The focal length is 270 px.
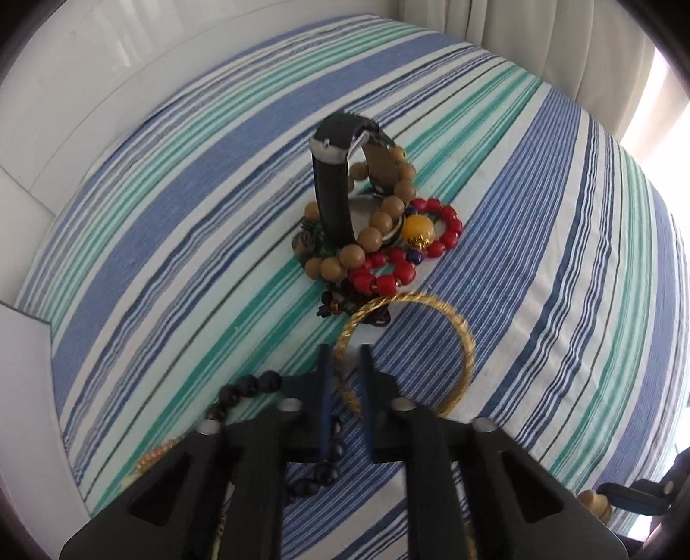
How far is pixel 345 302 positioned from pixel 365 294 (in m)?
0.011

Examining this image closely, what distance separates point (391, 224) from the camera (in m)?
0.119

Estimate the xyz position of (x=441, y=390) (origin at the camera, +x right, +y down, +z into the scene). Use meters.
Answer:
(0.047, 0.050, 0.113)

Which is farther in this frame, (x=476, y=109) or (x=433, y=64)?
(x=433, y=64)

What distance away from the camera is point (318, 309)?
13.0 centimetres

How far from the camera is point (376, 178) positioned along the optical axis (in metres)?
0.121

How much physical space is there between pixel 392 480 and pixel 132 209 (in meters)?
0.272

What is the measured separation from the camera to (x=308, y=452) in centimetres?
6.1

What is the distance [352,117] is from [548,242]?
139 millimetres

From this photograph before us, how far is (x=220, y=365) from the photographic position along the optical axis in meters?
0.125

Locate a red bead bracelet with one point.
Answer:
(447, 236)

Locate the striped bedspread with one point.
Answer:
[181,181]

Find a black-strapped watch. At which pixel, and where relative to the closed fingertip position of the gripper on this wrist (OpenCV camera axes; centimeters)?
(332, 190), offset (-0.3, -7.0, -3.6)

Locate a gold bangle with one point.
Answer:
(468, 345)

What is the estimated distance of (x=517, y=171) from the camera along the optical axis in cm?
14.8

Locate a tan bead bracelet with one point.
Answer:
(380, 220)

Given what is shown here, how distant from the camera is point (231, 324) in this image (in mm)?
132

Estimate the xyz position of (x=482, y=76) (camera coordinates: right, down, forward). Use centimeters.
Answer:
(15.6, -23.3, 19.7)

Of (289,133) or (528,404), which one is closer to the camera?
(528,404)

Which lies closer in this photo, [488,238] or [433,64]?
[488,238]

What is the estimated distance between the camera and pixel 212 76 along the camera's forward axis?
24.3 cm

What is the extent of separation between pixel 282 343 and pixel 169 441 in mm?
96
